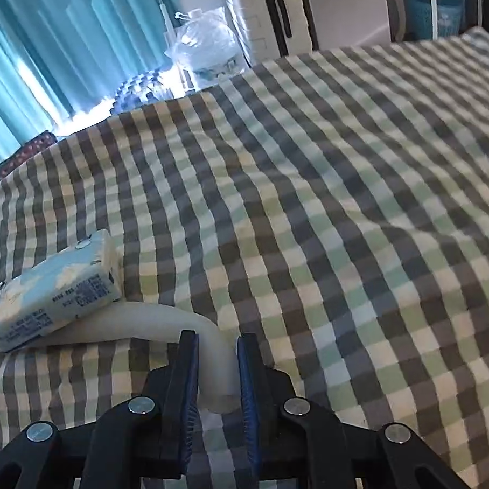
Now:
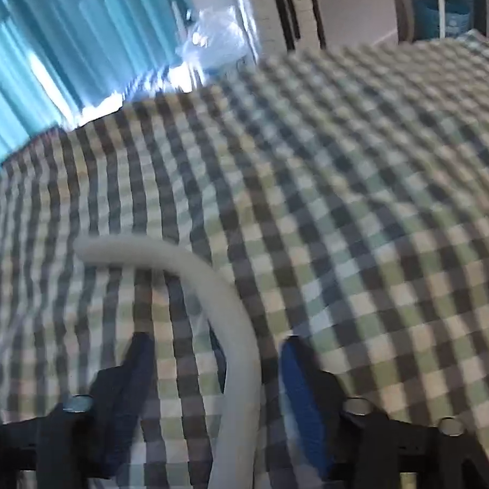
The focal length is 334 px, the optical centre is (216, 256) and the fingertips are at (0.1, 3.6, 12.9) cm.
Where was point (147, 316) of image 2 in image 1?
[144, 368]
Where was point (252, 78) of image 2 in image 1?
[248, 84]
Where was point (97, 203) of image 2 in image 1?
[85, 232]
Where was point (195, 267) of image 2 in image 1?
[194, 314]
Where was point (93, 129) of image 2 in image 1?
[77, 145]
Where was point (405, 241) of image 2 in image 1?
[428, 280]
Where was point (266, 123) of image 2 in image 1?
[266, 137]
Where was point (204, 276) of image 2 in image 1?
[205, 325]
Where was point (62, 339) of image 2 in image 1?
[56, 386]
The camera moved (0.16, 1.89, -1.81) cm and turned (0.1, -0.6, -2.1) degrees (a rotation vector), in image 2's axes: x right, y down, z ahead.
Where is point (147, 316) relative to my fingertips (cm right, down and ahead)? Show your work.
Same point in image 1: (144, 368)
Lens distortion: small
Corrected for the turn = (144, 368) rotated by (-0.1, 0.6, 2.1) degrees = (144, 366)
Disparity in y = 366 - 316 = 50 px
Pixels from centre = 366 - 256 = 110 px
Depth = (focal length * move down - pixels from centre * move ahead) / disparity = (334 * 1.89 - 110 * (-1.81)) / 50 = (631.26 - (-199.1)) / 50 = 830.36 / 50 = 16.6 cm
Right of the camera ≈ -3.6 cm
Down from the camera ≈ 3.1 cm
From the fingertips = (right, down, depth) - fingertips = (-3.6, 3.1, 16.6) - (0.1, 3.6, 12.9) = (-3.7, -0.5, 3.7) cm
Between the fingers? no
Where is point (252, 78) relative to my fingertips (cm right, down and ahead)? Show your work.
Same point in image 1: (248, 84)
Lens distortion: too large to triangulate
Depth by eye ≈ 23.8 cm
Right of the camera ≈ 2.8 cm
Down from the camera ≈ -14.2 cm
From the fingertips = (right, down, depth) - fingertips = (2.8, -14.2, 23.8) - (0.1, 3.6, 12.9) = (2.7, -17.8, 10.9) cm
Between the fingers? no
